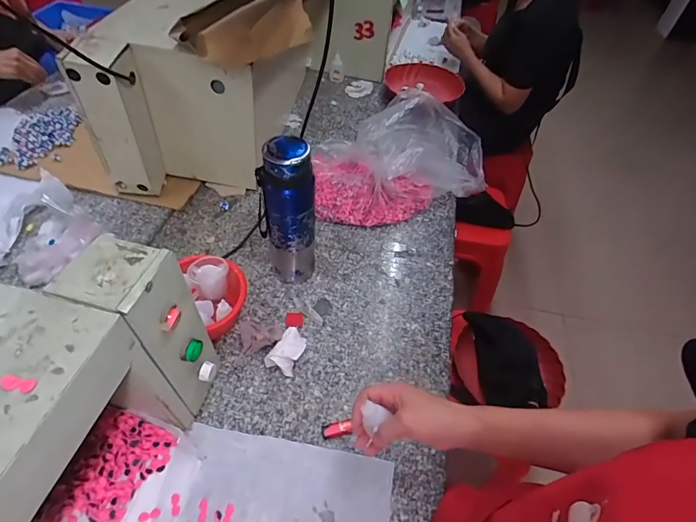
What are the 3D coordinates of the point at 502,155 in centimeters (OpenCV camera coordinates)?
(61.5, -42.0, 156.5)

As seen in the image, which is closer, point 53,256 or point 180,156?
point 53,256

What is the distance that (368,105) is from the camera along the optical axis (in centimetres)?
117.5

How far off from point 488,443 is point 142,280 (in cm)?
38.7

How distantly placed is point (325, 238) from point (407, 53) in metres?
0.92

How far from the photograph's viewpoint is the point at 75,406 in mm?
512

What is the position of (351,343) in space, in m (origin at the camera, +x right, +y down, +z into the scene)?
(0.007, 0.140, 0.668)

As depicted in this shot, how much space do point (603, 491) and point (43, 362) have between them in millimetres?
413

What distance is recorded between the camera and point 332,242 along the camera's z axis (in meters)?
0.81

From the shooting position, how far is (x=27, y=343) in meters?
0.33

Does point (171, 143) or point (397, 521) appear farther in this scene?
point (171, 143)

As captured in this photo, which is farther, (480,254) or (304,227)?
(480,254)

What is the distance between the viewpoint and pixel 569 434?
1.275ft

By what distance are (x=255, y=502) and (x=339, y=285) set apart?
0.37m

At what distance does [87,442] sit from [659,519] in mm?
597

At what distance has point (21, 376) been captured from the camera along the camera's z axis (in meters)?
0.31

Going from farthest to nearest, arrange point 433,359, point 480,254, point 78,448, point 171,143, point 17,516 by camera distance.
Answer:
point 480,254 → point 171,143 → point 433,359 → point 78,448 → point 17,516

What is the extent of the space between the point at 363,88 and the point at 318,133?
28.6cm

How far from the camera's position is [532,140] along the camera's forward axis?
153.0 cm

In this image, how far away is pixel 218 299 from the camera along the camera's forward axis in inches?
26.55

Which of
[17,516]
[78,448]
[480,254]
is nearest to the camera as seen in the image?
[17,516]

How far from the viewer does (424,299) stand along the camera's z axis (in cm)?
73.7

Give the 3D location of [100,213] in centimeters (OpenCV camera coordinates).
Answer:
(-52.2, -10.1, 82.9)
